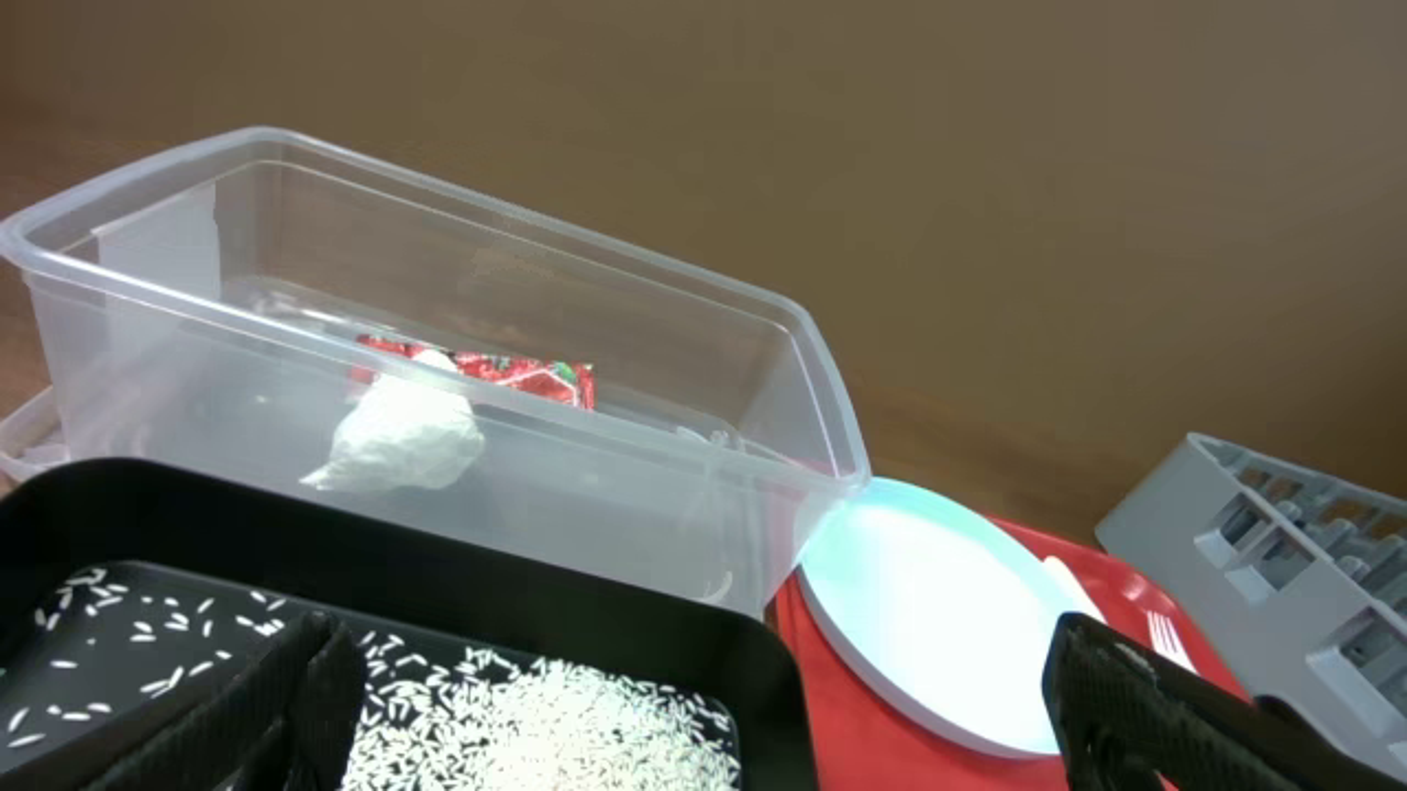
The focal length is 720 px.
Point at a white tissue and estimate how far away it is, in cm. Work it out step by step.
Position in the image: (407, 440)
Opposite edges: (335, 433), (480, 433)
Span in pixels = 480 - 335 = 145 px
Physical span: about 5.3 cm
Distance from the camera = focal length * physical span / span in pixels = 720 * 5.3 / 145 = 26.3 cm
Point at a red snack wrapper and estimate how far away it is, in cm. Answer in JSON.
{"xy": [563, 374], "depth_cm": 42.4}
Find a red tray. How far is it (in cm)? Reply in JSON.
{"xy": [876, 754], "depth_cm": 30.0}
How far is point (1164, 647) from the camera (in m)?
0.435
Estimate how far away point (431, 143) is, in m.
0.546
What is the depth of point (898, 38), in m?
0.517
